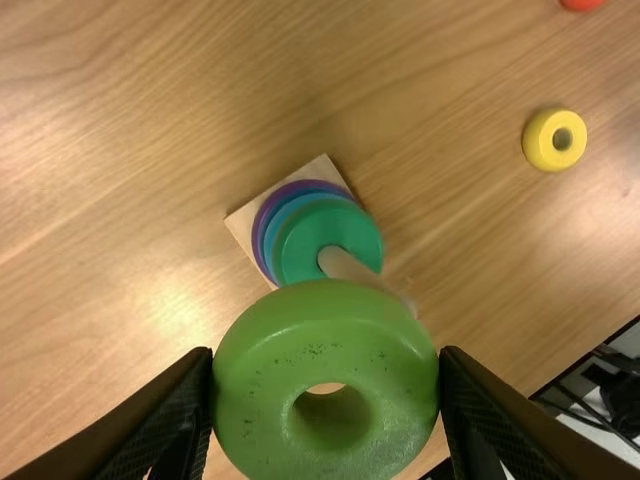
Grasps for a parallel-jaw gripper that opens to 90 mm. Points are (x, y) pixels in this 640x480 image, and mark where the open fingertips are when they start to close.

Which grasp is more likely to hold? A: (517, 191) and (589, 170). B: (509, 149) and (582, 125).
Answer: B

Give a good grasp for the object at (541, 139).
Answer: [[545, 97], [546, 184]]

